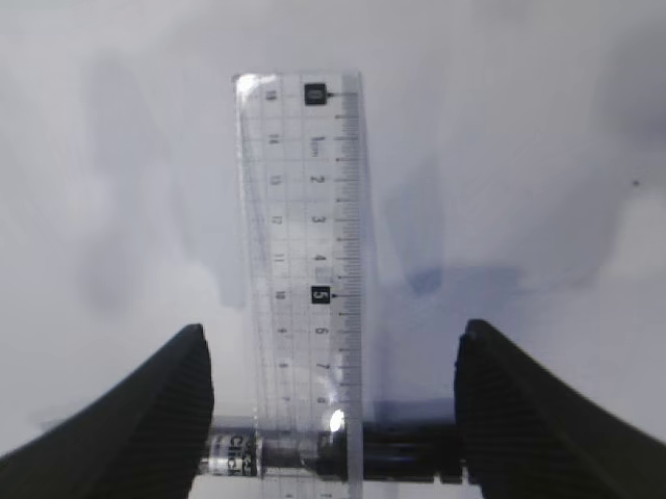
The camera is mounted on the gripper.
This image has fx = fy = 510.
(1) I want to know how far the pen located at x=334, y=457 is from the ruler located at x=305, y=260.
Solution: 5.9 cm
(2) Next, the distance between point x=148, y=312 and point x=349, y=316.
Solution: 5.8 cm
(3) Does point x=349, y=316 fall at a range of less than 30 cm from the camera?
Solution: Yes
(4) How far into the scene is the pen located at x=334, y=457, counting from the camera?
Solution: 14.6 cm
(5) I'd like the distance from the camera to the ruler located at x=305, y=260.
Solution: 13.3 cm
(6) Estimate the camera's range to point x=234, y=230.
Solution: 13.4 cm
